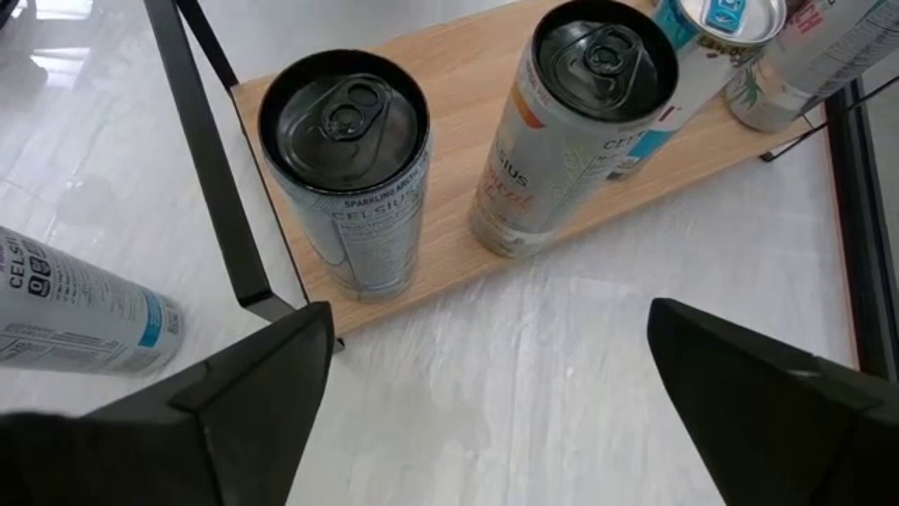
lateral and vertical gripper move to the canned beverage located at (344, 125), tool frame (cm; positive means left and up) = (+4, +4)
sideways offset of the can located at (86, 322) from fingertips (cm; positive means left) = +18
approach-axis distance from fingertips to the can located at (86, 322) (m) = 0.09
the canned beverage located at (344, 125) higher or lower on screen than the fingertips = higher
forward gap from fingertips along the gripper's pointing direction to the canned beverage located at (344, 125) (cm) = 6
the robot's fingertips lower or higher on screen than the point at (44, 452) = higher
